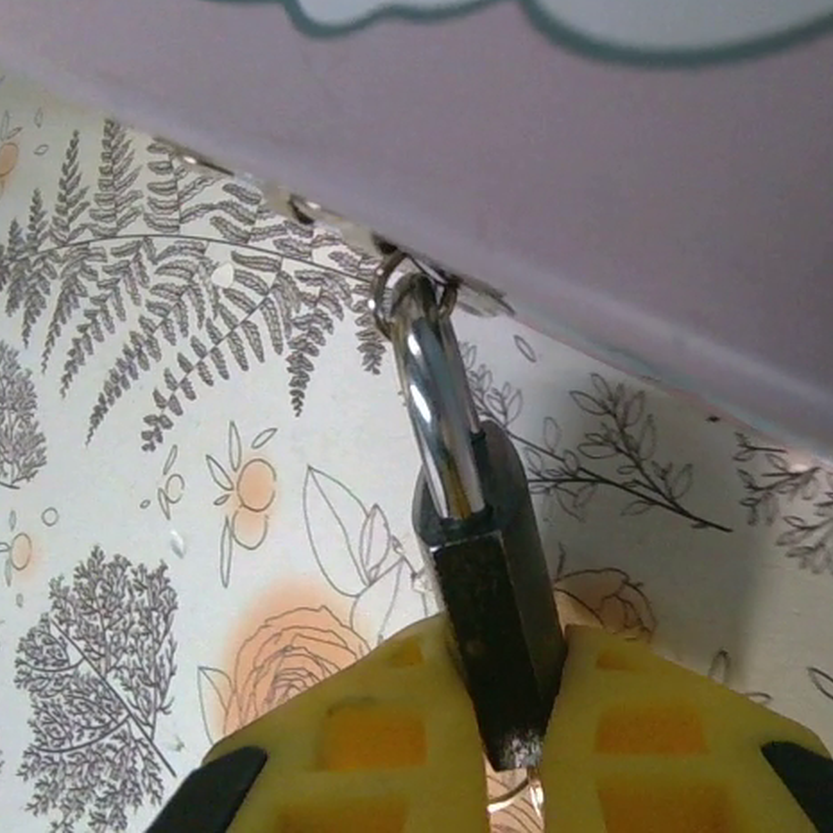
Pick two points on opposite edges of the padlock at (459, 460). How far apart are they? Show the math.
True size ≈ 5.6 cm
Edge pixels: (416, 274), (532, 766)
Size in the image = √((532 - 416)² + (766 - 274)²) = 505 px
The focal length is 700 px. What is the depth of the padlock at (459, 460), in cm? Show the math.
Distance = focal length · true size / size in the image = 700 · 5.6 / 505 = 7.8 cm
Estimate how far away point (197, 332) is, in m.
0.154
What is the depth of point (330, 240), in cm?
13.9
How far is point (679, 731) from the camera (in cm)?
6.9
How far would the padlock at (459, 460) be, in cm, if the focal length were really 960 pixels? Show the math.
Distance = focal length · true size / size in the image = 960 · 5.6 / 505 = 10.6 cm
